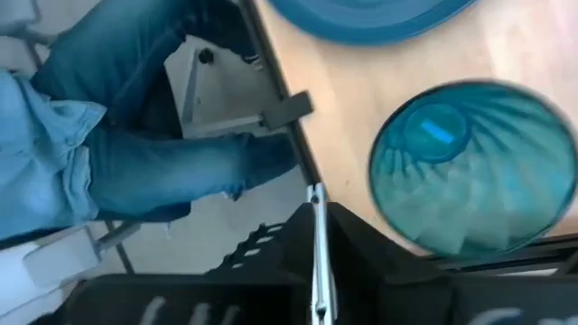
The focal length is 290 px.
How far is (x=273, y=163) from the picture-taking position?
68.4 centimetres

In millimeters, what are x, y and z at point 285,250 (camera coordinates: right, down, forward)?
(-1, 20, 67)

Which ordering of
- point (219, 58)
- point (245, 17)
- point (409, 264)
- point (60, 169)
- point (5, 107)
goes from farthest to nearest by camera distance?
point (219, 58) → point (60, 169) → point (5, 107) → point (245, 17) → point (409, 264)

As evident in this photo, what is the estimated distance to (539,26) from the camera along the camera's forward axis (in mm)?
237

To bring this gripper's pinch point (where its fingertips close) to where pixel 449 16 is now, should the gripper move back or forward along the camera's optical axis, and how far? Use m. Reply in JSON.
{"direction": "forward", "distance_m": 0.122}

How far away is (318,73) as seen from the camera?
1.028 ft

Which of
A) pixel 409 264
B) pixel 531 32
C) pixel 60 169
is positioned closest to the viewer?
pixel 409 264

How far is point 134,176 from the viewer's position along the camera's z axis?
57.7 cm

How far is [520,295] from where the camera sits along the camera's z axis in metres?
0.03

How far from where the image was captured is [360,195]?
12.94 inches

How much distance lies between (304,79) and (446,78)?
140 millimetres

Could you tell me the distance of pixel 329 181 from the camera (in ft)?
1.11

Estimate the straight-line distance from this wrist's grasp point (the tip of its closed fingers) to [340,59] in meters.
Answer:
0.23

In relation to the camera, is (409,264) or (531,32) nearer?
(409,264)

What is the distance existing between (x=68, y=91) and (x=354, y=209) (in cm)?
57.6

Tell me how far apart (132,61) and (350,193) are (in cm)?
52.9

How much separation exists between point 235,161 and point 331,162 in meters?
0.34

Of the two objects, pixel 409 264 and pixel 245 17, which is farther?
pixel 245 17

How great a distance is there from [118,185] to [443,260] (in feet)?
1.87

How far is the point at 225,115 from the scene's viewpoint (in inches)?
47.13

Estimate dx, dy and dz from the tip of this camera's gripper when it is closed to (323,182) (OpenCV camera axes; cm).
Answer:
(2.9, 0.4, 23.1)

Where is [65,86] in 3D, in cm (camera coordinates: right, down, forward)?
(-42.8, -14.7, 54.9)

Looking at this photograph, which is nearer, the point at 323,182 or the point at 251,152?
the point at 323,182

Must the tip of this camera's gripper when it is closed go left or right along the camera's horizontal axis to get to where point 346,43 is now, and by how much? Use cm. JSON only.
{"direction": "right", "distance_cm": 4.1}

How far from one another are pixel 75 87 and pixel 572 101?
726 mm

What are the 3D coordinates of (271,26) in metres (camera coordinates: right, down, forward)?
(-0.021, -0.151, 0.320)

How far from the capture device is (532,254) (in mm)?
264
